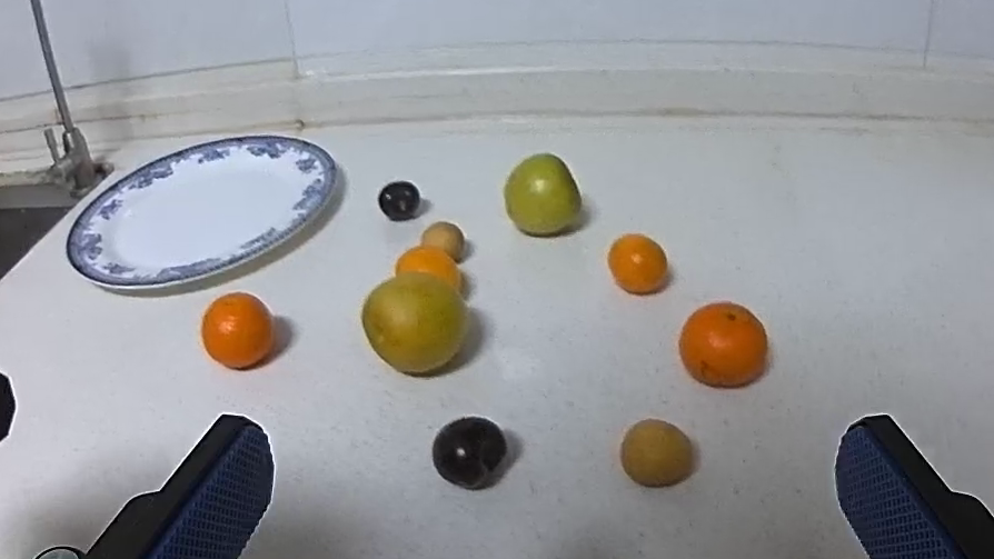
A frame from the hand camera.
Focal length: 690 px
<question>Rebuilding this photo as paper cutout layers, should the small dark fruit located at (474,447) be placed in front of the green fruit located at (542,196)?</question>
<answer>Yes.</answer>
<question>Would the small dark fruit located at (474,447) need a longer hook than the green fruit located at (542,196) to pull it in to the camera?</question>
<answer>No.</answer>
